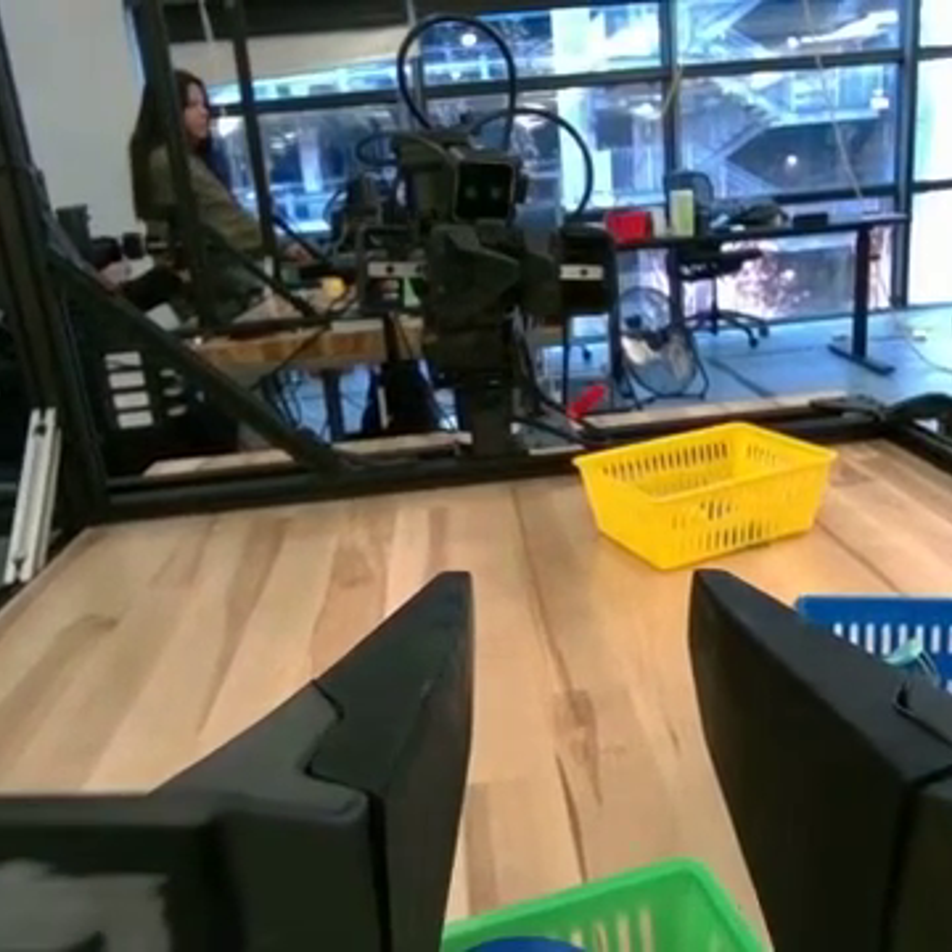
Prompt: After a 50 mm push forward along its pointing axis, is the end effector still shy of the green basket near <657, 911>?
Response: Yes.

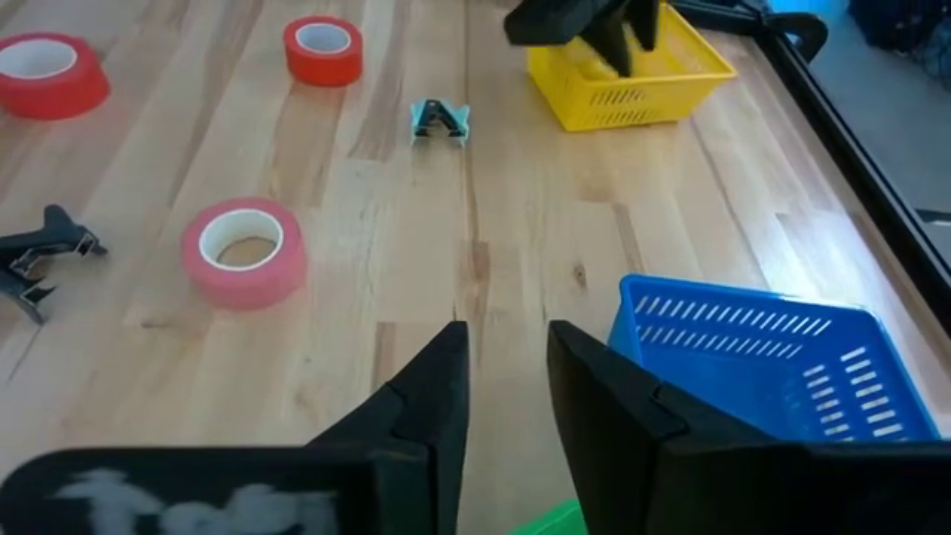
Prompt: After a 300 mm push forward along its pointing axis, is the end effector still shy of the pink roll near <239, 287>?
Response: No.

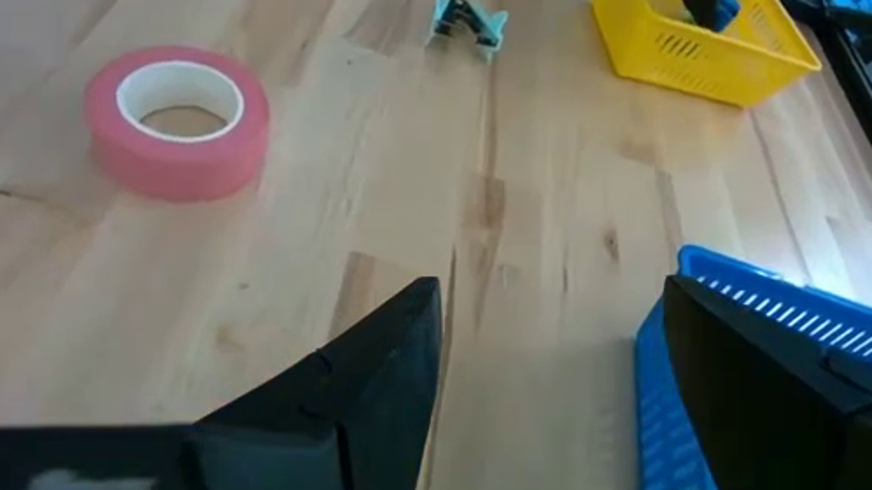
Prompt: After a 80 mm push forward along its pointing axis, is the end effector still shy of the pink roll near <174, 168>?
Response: Yes.

